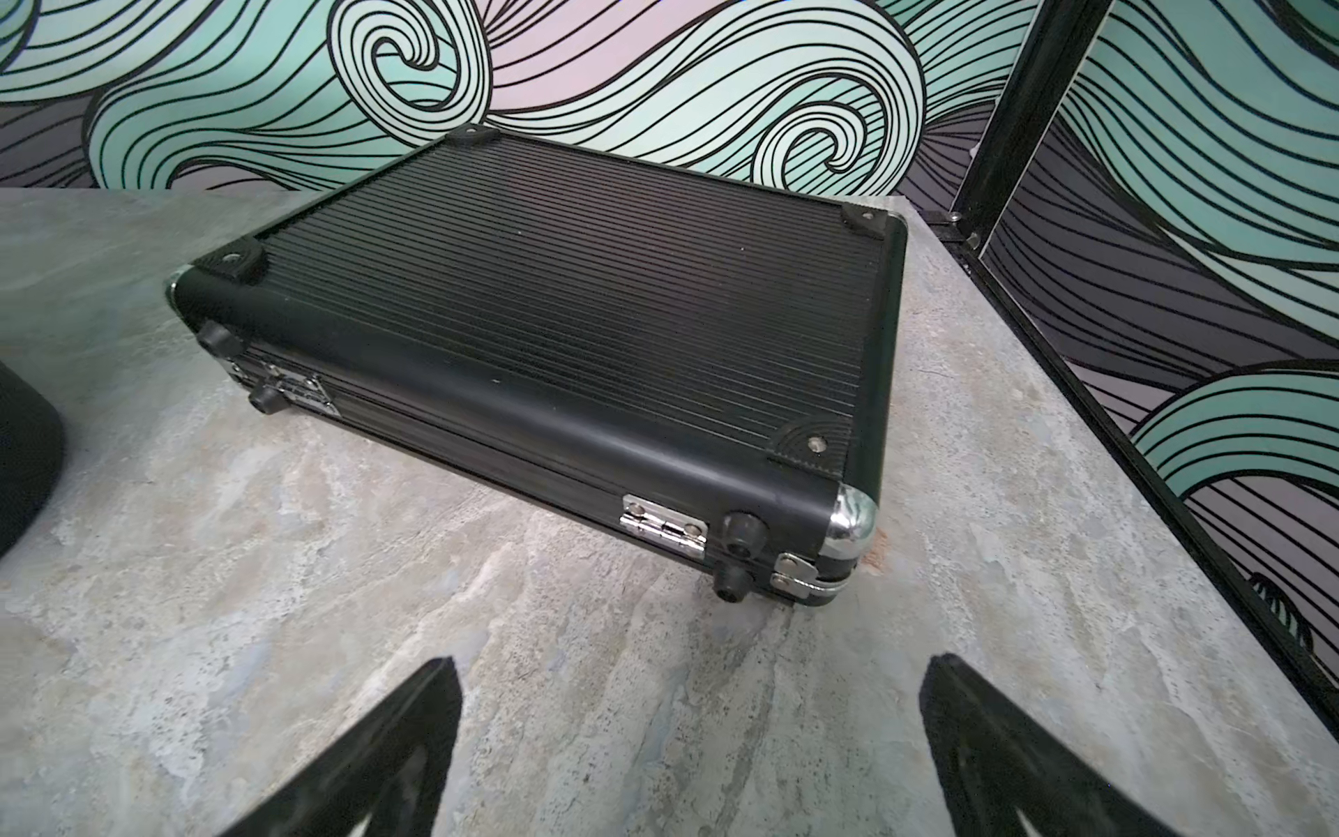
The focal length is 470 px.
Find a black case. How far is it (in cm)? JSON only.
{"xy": [616, 333], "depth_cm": 19.3}
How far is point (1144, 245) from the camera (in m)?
0.28
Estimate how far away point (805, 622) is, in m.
0.18
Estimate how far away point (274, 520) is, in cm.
19.4
